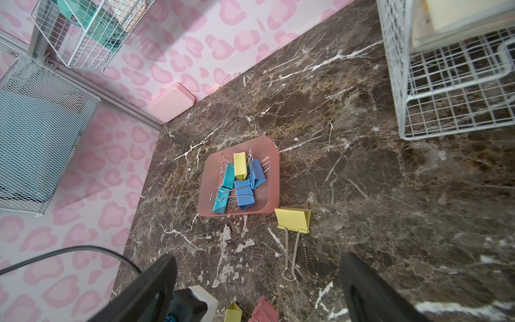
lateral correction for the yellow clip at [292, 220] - Right.
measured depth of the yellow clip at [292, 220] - 27.4cm.
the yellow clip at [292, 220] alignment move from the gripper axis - Right 5.5cm, down 10.9cm.
